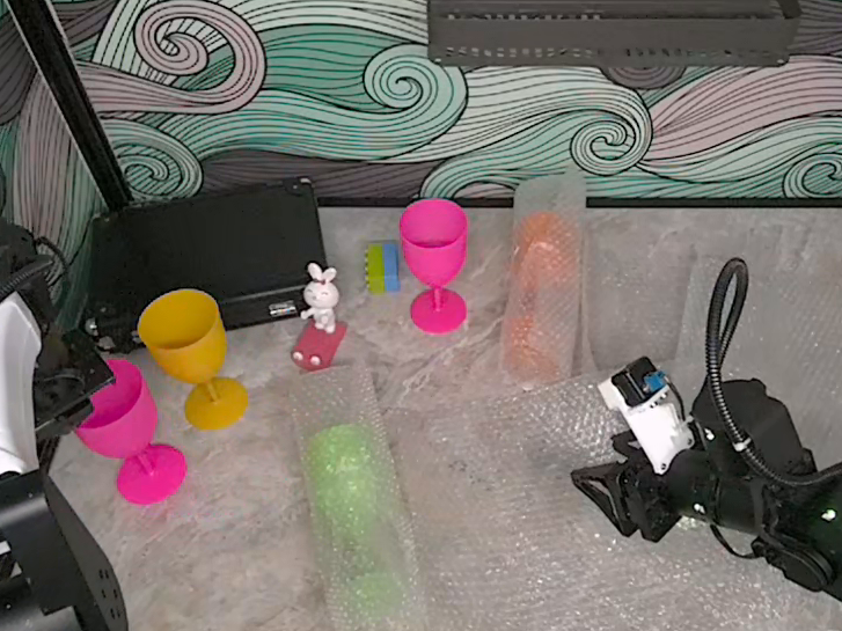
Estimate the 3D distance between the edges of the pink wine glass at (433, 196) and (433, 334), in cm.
19.1
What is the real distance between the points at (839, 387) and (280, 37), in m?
0.814
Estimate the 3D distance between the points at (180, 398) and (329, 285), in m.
0.227
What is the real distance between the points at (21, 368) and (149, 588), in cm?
42.5
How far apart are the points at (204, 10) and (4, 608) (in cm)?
77.7
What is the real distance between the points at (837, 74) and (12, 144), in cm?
104.4
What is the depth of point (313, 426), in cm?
91.6
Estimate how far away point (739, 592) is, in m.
0.868
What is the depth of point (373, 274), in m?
1.120
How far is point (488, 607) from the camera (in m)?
0.853
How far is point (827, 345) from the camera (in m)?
1.068
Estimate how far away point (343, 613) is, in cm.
79.0
